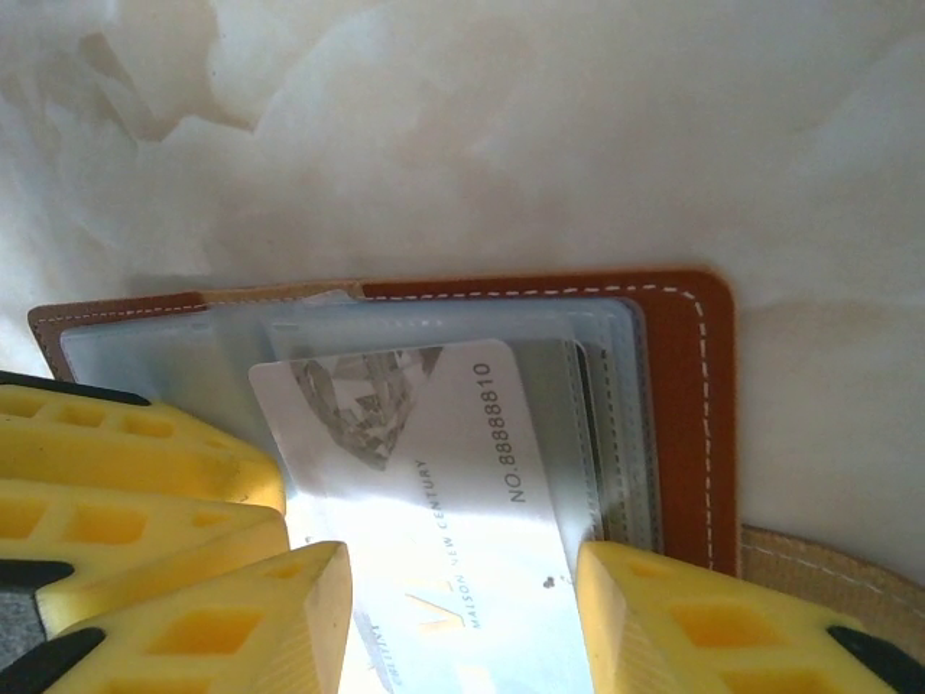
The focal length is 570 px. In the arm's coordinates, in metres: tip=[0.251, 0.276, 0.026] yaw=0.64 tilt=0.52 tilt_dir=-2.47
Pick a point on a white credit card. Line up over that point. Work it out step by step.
White credit card: pixel (409, 447)
Where the gripper would land: (488, 538)
Error right in the image: about -0.016 m
Error up in the image: about 0.014 m
Image right, in the arm's axes = (cos(yaw), sin(yaw)) = (cos(0.64), sin(0.64)) = (0.802, 0.597)
Image up, in the arm's axes = (-sin(yaw), cos(yaw)) = (-0.597, 0.802)
Move = error right * image right + error up * image up = -0.016 * (0.802, 0.597) + 0.014 * (-0.597, 0.802) = (-0.021, 0.002) m
New position = tip + move = (0.251, 0.276) + (-0.021, 0.002) = (0.230, 0.278) m
Distance to move = sqrt((-0.021)^2 + 0.002^2) = 0.021 m
Lined up to begin with (within 0.02 m)? 0.021 >= 0.02, so no
